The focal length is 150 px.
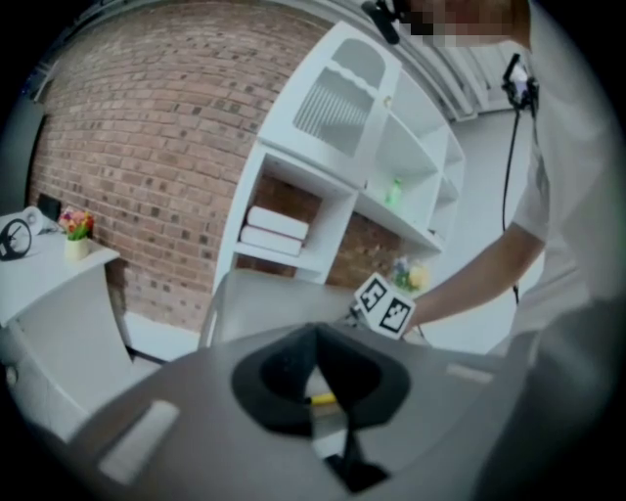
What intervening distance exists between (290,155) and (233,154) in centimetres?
38.1

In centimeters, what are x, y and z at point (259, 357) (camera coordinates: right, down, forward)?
(-2.4, 4.7, 5.4)

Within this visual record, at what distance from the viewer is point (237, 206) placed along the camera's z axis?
1.005ft

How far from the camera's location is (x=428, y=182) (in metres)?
0.560

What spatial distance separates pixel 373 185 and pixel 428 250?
0.527 meters

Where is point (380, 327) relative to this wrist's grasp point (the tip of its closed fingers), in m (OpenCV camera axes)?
(0.091, 0.060, 0.083)

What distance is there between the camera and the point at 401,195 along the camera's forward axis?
69.3cm

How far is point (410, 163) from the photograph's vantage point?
581 mm

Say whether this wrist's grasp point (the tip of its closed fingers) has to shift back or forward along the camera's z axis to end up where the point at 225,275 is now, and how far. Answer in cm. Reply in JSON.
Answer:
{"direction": "forward", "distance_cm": 12.7}

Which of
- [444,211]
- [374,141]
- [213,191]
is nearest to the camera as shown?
[374,141]

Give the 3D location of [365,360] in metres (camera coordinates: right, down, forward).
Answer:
(0.024, 0.051, 0.057)

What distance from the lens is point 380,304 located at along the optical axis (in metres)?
0.205

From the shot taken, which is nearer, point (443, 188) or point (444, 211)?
point (443, 188)

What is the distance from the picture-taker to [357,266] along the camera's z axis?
0.872m

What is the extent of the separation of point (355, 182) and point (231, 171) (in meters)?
0.501

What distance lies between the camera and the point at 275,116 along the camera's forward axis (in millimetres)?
261

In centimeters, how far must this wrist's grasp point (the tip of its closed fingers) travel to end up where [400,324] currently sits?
16.9

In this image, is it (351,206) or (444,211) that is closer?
(351,206)

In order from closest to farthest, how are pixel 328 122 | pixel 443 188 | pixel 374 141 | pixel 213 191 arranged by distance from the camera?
pixel 328 122 < pixel 374 141 < pixel 213 191 < pixel 443 188

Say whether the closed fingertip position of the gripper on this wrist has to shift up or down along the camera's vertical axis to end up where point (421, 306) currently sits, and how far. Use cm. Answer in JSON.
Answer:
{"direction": "down", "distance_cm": 5.2}

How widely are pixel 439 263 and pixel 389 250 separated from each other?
0.328m

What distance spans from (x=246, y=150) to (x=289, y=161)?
364 mm

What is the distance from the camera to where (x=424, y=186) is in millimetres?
577

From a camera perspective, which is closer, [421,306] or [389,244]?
[421,306]

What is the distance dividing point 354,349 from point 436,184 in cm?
79.8

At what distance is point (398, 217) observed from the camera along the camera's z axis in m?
0.492

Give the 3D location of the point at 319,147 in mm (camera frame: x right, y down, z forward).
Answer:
(12, -252, 314)
